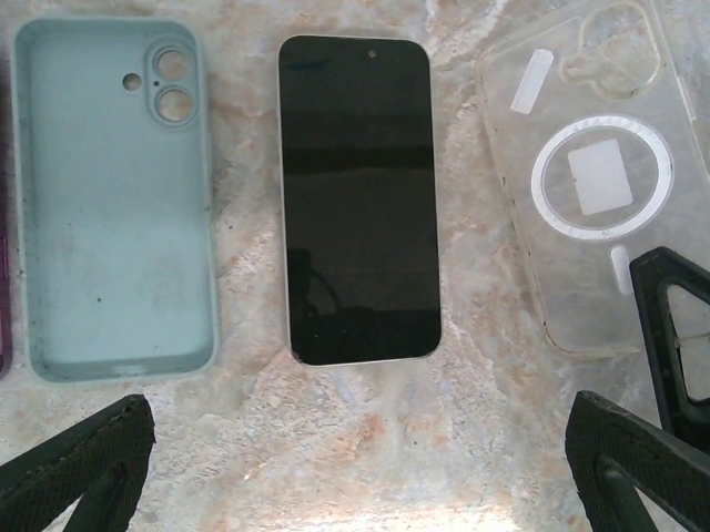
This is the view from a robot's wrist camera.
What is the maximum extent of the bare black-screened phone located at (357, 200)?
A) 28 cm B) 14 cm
B)
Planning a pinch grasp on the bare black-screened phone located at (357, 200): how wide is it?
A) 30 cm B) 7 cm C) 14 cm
B)
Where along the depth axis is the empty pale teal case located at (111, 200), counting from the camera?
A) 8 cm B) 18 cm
B)
